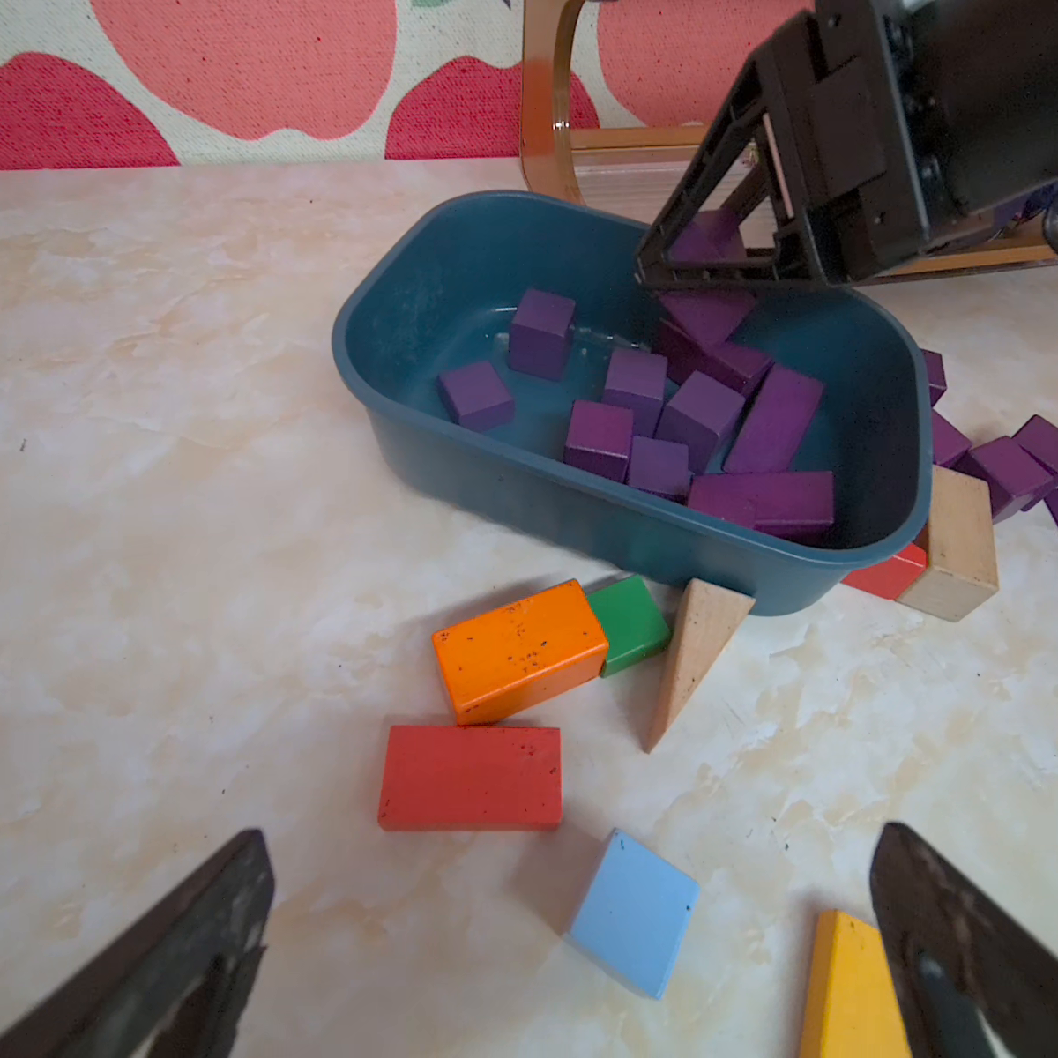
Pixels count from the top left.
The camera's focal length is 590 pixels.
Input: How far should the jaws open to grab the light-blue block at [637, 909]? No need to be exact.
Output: Approximately 1 inch
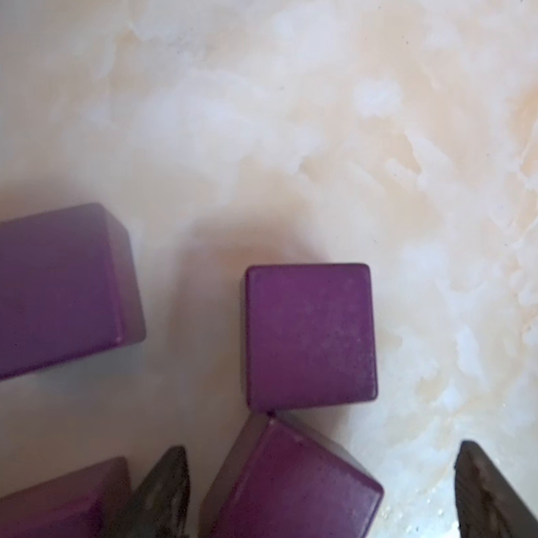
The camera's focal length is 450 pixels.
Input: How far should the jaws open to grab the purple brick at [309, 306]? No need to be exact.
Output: Approximately 1 inch
